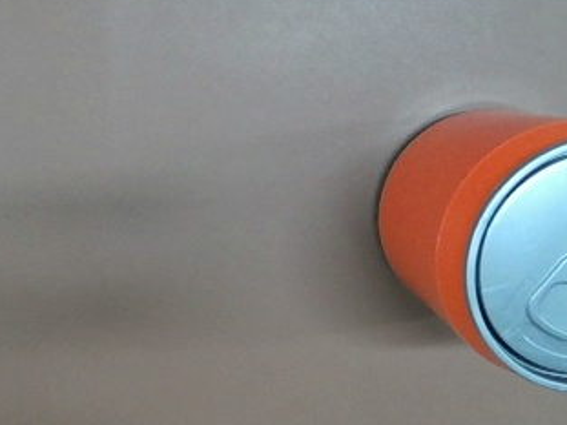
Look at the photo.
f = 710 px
**Question:** How far back from the lens is the orange can at (555, 259), in meters?
**Answer:** around 0.474 m

**Question:** What's the distance to the spot at (143, 81) from the camera position, in meters?
**Answer:** around 0.618 m

**Question:** Order the spot at (484, 256) and the spot at (139, 117) by distance to the camera: which is closest?
**Answer:** the spot at (484, 256)

**Question:** Estimate the camera's range to the spot at (389, 393). I need it in meters.
**Answer:** around 0.694 m

**Question:** In this photo, does the spot at (312, 238) lie less than 0.5 m from the point the shot was taken from?
**Answer:** no

**Question:** Is the spot at (206, 93) less than 0.3 m out from the lens?
**Answer:** no

**Question:** What depth would a depth sensor at the camera report for the spot at (278, 108), in meters?
**Answer:** around 0.634 m

